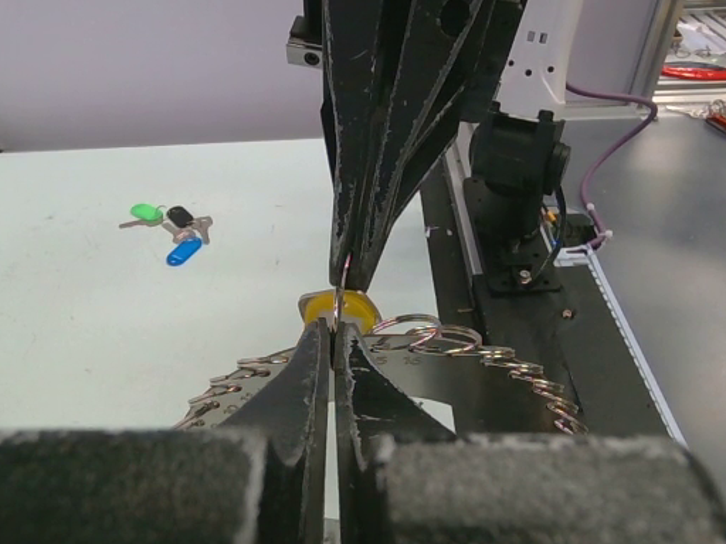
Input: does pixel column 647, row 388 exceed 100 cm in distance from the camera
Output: No
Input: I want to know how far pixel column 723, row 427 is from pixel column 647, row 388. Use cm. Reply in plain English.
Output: The estimated distance from pixel column 647, row 388 to pixel column 723, row 427 is 5.7 cm.
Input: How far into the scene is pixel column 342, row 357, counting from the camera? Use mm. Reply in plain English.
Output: The range from the camera to pixel column 342, row 357 is 116 mm.
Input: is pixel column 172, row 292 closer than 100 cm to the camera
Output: Yes
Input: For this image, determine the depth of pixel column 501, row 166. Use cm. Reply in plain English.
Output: Pixel column 501, row 166 lies at roughly 52.1 cm from the camera.
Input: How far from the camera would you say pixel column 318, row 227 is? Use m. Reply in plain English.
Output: The camera is separated from pixel column 318, row 227 by 0.643 m.
